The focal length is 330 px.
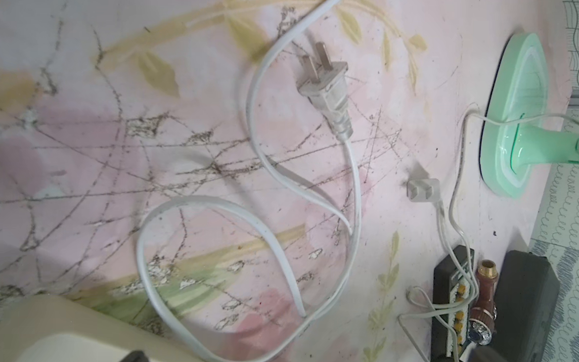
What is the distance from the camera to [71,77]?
0.12 metres

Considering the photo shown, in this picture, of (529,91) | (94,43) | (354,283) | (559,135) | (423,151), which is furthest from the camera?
(529,91)

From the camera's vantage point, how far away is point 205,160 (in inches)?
6.40

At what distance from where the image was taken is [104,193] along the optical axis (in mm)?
137

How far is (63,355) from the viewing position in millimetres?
109

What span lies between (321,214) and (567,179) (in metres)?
0.81

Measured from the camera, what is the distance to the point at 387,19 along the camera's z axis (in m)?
0.24

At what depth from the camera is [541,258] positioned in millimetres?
522

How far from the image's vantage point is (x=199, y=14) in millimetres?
149

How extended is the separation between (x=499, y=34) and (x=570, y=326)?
0.61 meters

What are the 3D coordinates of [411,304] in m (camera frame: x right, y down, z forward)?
(0.130, 0.123, 0.341)

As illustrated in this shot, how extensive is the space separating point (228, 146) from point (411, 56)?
17.8 centimetres

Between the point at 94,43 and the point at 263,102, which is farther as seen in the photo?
the point at 263,102

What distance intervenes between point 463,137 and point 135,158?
331mm

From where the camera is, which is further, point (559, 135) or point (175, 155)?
point (559, 135)

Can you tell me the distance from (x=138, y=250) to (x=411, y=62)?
0.775 ft

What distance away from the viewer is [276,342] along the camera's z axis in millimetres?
215

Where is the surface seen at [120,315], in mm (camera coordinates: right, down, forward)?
(-73, 55, 149)

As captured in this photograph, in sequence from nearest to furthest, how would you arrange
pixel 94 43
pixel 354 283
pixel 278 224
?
pixel 94 43 < pixel 278 224 < pixel 354 283

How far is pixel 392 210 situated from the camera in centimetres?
28.4

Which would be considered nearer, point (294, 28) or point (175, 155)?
point (175, 155)

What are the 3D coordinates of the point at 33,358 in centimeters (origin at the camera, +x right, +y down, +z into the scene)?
(-7.6, 5.0, 10.4)

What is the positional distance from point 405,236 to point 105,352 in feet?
0.85
